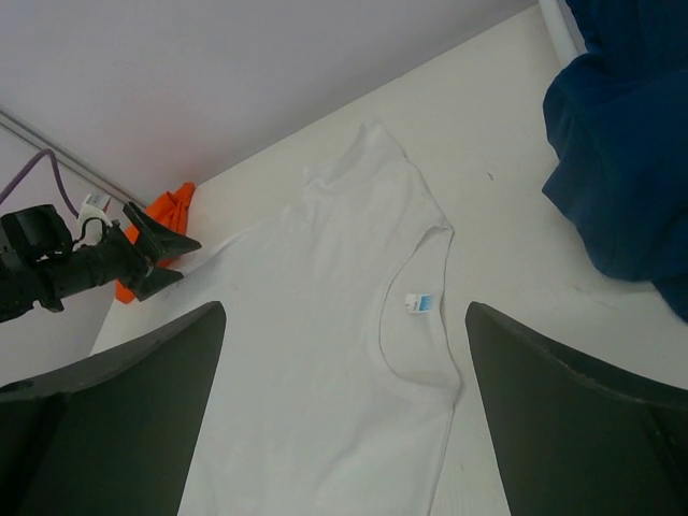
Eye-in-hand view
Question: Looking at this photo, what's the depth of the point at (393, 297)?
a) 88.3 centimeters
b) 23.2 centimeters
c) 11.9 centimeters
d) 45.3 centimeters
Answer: d

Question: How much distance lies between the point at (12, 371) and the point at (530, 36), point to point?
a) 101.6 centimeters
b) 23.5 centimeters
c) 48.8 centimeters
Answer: a

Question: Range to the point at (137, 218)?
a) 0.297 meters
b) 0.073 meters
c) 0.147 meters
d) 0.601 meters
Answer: d

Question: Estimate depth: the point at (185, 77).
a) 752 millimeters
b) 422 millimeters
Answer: a

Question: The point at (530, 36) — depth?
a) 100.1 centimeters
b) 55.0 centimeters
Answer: b

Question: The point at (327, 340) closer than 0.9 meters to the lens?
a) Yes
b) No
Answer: a

